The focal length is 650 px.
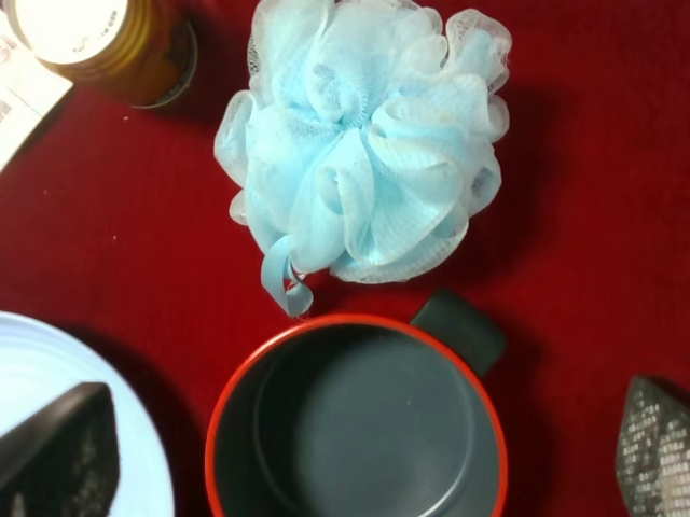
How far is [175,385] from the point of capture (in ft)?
1.29

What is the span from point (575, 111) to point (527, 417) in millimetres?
175

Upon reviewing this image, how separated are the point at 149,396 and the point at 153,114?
170 mm

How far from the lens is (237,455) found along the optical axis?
1.160ft

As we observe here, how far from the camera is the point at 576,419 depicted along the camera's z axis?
37.1 centimetres

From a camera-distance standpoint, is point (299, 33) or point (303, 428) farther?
point (303, 428)

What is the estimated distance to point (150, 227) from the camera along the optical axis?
1.285 ft

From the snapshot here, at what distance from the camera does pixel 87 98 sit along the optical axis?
1.290 ft

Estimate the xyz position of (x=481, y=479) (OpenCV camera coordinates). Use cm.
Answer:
(7.2, 11.3, 34.2)

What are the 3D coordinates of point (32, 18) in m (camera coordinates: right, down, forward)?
(-0.142, -0.112, 0.301)

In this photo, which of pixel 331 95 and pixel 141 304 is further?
pixel 141 304

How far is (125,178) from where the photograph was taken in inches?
15.45

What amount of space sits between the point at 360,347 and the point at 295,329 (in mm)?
75

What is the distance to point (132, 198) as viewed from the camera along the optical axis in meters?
0.39

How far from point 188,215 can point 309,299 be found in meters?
0.09

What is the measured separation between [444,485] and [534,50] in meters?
0.25

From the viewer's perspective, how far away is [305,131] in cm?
28.2

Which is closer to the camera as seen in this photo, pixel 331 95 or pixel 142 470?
pixel 331 95

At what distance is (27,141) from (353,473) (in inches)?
10.95

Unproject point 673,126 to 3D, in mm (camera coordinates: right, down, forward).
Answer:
(183, -76, 363)

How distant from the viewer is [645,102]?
0.36 m
